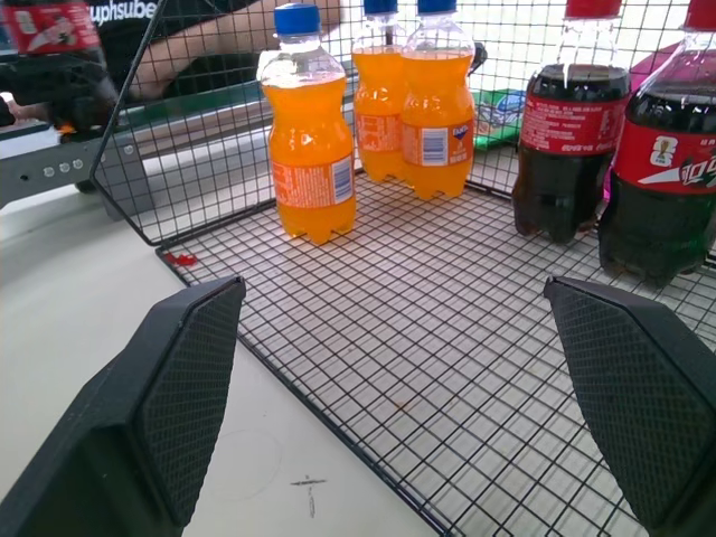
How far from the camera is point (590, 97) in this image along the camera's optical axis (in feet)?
0.868

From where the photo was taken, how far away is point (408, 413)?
21.4cm

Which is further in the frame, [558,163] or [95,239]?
[95,239]

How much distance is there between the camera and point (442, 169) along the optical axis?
378mm

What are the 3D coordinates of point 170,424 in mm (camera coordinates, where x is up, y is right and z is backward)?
(-23, -27, -64)

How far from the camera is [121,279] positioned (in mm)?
325

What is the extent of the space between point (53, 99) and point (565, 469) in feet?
1.422

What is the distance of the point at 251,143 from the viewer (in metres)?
0.481

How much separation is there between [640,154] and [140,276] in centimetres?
33.5

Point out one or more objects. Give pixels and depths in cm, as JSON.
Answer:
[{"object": "rack stand orange bottles", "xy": [313, 147], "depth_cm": 30.8}]

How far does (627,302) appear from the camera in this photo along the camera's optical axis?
0.254 feet

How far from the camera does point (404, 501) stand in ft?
0.583

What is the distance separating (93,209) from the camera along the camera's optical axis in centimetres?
43.1

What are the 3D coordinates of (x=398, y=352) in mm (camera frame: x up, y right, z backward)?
(-49, 25, -247)

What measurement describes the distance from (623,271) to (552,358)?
97mm

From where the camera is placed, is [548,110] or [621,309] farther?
[548,110]

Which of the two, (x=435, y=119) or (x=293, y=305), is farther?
(x=435, y=119)

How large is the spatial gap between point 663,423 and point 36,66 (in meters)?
0.440
